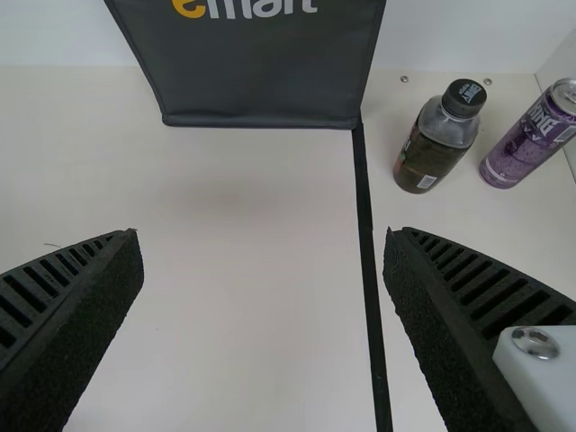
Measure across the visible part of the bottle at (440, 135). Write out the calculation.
Actual span ~ 6.4 cm
Edge pixels: (415, 123), (467, 149)
Span in pixels = sqrt((467 - 415)**2 + (149 - 123)**2) = 58 px
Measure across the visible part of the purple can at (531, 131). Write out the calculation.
Actual span ~ 5.5 cm
Edge pixels: (519, 120), (554, 152)
Span in pixels = sqrt((554 - 519)**2 + (152 - 120)**2) = 47 px
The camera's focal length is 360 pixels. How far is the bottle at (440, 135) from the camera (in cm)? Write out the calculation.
Distance from the camera = focal length * actual span / span in pixels = 360 * 6.4 / 58 = 39.7 cm
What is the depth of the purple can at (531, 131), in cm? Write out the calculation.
Distance from the camera = focal length * actual span / span in pixels = 360 * 5.5 / 47 = 42.1 cm
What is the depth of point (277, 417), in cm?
37.7
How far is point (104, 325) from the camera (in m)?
0.088
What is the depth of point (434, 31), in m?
0.541
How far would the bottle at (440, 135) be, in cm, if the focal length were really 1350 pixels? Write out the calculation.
Distance from the camera = focal length * actual span / span in pixels = 1350 * 6.4 / 58 = 149.0 cm
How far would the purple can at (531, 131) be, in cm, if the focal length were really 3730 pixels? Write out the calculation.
Distance from the camera = focal length * actual span / span in pixels = 3730 * 5.5 / 47 = 436.5 cm
